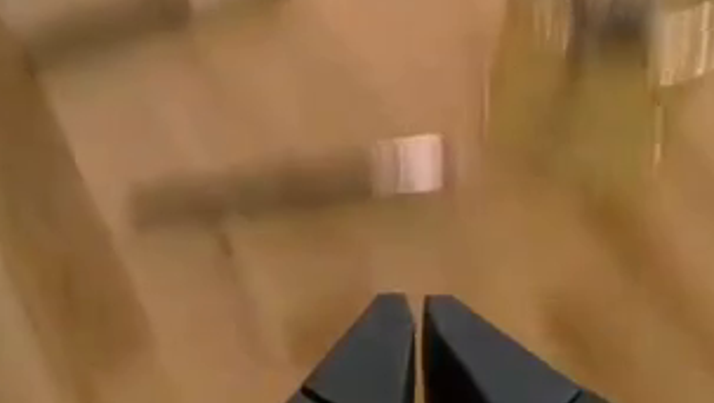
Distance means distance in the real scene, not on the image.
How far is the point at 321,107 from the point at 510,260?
0.335 ft

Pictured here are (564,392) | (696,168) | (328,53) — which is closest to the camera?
(564,392)

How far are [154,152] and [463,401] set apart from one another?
0.867ft

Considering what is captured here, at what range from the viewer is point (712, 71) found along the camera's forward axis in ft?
1.08

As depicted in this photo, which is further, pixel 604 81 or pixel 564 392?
pixel 604 81

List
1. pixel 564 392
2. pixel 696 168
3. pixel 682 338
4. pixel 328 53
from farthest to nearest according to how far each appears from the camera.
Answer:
pixel 328 53
pixel 696 168
pixel 682 338
pixel 564 392

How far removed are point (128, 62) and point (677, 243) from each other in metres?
0.24

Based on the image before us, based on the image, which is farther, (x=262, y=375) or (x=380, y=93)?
(x=380, y=93)

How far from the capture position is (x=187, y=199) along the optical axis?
0.32 m

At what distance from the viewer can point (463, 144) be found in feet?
1.05

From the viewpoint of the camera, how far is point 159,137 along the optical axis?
12.84 inches

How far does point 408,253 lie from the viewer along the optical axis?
0.30 m

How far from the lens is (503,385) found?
0.08 meters

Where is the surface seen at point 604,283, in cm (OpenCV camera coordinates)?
(9.6, 3.2, 29.7)

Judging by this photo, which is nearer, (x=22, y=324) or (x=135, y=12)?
(x=22, y=324)

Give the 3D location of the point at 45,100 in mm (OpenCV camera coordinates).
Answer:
(-137, -45, 335)

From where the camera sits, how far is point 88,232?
0.31m

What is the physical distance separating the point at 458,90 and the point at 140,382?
176 millimetres

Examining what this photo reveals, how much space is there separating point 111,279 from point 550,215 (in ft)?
0.58

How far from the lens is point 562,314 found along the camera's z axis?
0.29m

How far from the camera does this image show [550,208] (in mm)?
309

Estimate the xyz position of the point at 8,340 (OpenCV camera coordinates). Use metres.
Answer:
(-0.137, 0.054, 0.297)

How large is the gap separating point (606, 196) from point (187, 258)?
17.1 centimetres
